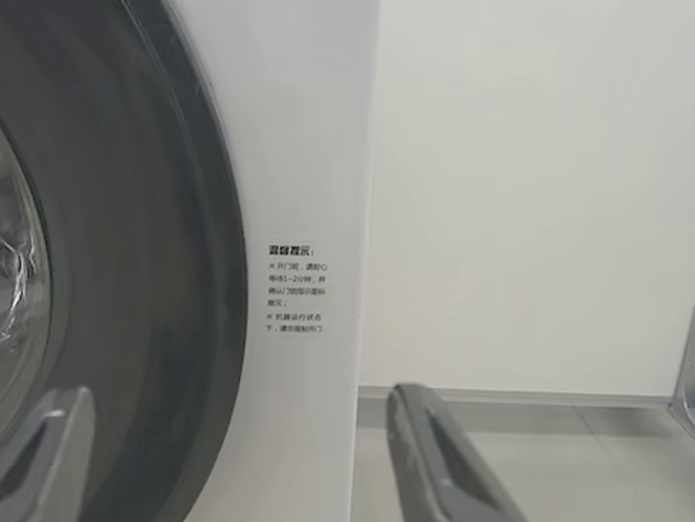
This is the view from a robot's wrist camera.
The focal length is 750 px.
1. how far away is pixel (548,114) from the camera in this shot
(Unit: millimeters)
I'd say 974 mm.
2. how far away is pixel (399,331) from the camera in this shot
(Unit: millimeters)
I'd say 1045 mm.
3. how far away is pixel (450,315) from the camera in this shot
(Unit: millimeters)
I'd say 1047 mm.
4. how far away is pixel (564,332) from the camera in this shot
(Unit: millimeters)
I'd say 1075 mm.
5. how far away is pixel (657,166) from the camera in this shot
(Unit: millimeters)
I'd say 1013 mm.
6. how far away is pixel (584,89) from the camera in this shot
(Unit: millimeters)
I'd say 970 mm.
